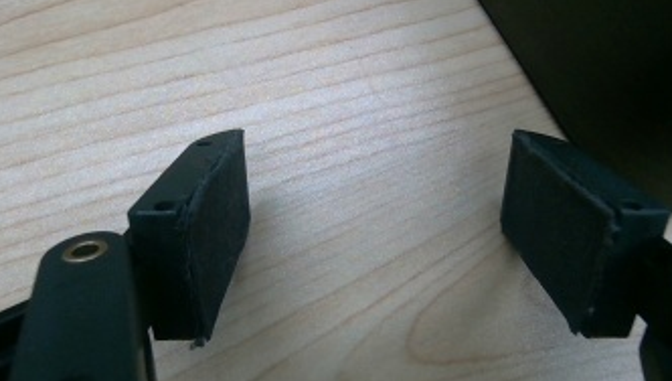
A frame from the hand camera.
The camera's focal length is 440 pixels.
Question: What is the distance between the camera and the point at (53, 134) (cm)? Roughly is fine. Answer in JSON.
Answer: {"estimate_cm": 11}

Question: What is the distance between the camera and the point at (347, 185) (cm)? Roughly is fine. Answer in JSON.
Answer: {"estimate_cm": 11}

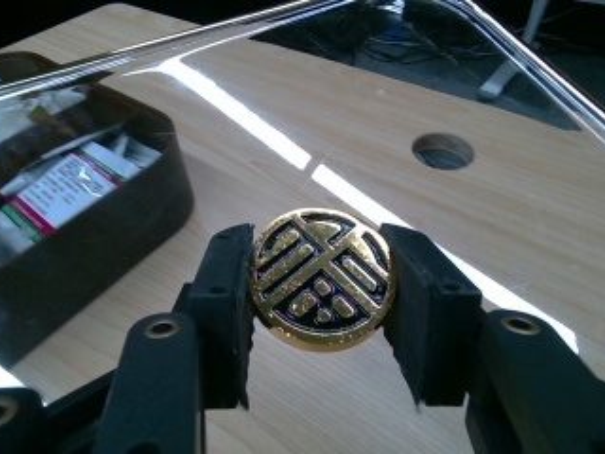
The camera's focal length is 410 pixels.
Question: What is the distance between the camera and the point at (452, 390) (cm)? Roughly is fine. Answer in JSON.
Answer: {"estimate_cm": 8}

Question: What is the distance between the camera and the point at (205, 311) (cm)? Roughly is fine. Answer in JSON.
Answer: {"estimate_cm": 7}

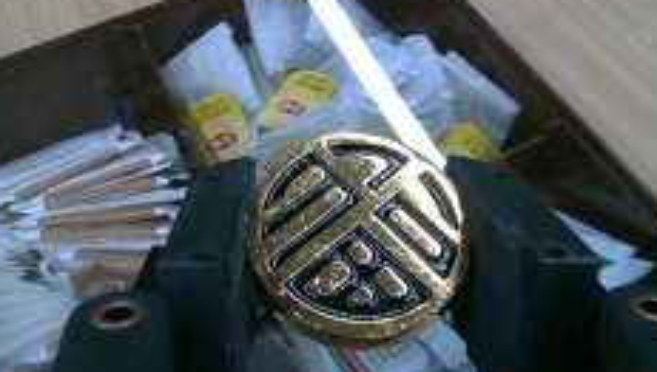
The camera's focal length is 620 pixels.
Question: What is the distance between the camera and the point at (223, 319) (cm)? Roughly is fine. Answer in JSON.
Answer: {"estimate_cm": 7}

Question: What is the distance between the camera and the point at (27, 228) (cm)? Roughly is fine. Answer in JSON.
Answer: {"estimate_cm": 22}

